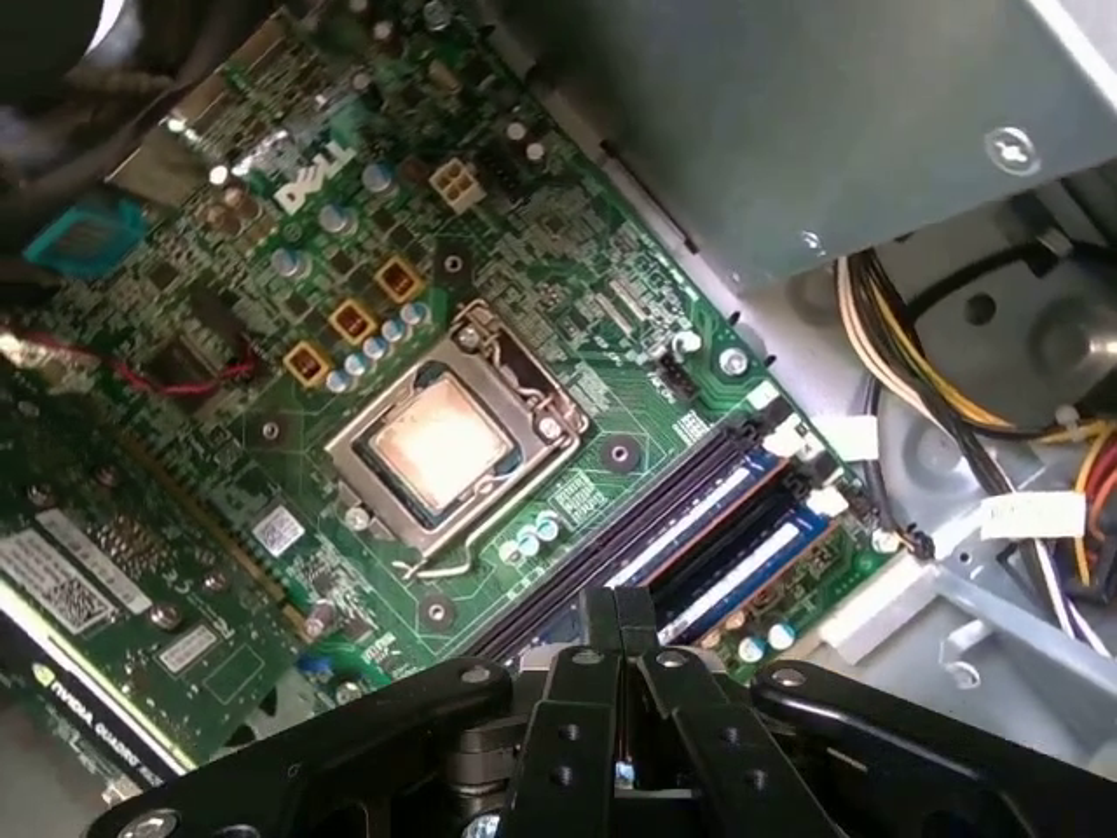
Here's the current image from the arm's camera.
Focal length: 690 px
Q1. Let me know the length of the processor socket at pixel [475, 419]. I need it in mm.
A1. 67 millimetres

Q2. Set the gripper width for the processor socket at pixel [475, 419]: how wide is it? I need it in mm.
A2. 47 millimetres

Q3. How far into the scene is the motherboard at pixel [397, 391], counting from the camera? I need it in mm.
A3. 203 millimetres

